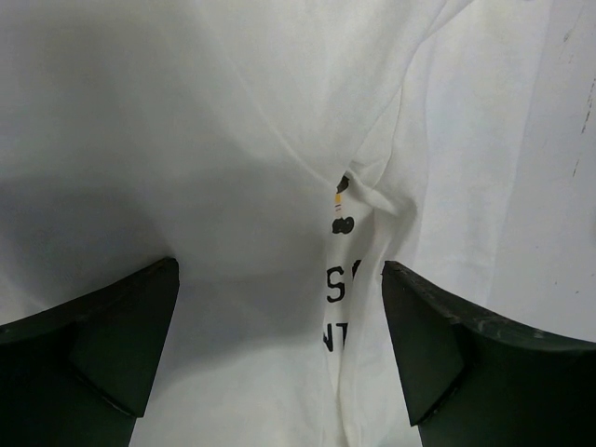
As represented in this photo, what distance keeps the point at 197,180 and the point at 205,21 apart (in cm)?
5.4

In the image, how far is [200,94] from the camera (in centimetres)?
12.9

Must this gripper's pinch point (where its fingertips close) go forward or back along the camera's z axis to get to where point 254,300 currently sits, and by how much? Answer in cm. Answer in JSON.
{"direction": "forward", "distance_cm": 2.7}

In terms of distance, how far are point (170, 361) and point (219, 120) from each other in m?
0.12

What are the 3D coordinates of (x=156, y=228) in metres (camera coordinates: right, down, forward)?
(-0.052, 0.001, 0.143)

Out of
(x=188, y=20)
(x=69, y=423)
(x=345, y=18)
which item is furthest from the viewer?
(x=345, y=18)

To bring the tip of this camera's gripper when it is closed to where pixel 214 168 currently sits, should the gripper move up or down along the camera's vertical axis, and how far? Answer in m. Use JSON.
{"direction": "up", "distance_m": 0.039}

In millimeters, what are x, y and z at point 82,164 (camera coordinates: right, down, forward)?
(-71, -21, 123)

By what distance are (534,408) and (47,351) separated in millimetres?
89

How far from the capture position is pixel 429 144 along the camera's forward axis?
187 mm

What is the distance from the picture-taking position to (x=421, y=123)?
172mm

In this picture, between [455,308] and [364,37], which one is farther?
[364,37]

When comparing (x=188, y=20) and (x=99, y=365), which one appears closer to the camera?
(x=99, y=365)

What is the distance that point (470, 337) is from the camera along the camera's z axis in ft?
0.24

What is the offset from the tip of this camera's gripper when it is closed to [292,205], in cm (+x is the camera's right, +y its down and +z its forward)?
(0.6, -2.6, 0.6)

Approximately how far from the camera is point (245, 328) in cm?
18.3

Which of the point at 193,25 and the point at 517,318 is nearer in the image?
the point at 193,25

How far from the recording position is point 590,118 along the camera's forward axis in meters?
0.24

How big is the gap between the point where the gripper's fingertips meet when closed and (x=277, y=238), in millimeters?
17

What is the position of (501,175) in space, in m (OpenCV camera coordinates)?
(0.129, -0.031, 0.222)

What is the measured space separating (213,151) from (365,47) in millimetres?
75

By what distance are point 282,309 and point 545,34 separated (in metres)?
0.20

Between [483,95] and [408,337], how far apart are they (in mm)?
143

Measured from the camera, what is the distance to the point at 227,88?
5.16 inches

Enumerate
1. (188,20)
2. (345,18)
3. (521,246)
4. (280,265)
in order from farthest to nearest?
1. (521,246)
2. (280,265)
3. (345,18)
4. (188,20)

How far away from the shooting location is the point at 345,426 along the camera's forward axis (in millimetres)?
254

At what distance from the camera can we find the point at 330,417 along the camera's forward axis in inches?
9.81
